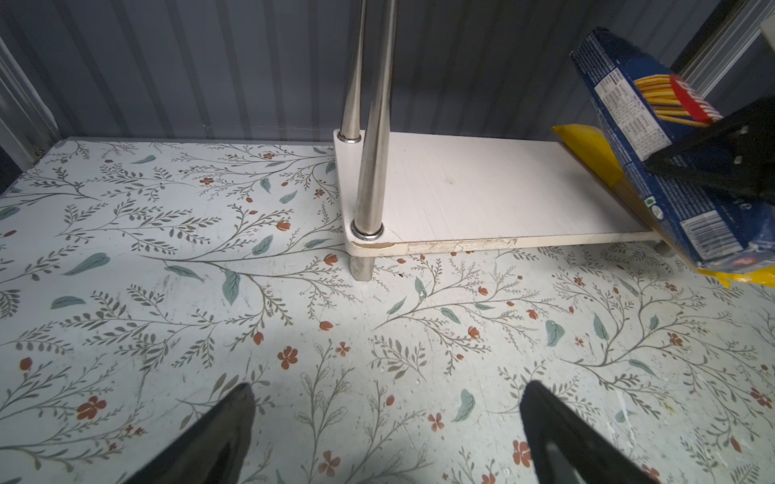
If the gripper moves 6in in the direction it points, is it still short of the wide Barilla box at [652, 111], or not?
Yes.
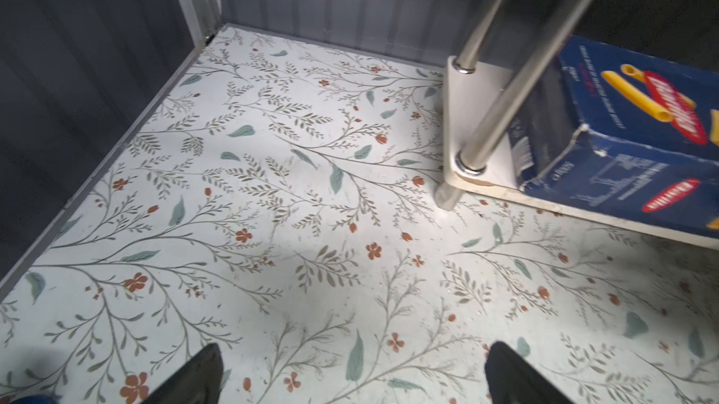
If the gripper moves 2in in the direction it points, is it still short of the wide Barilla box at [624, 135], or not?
Yes.
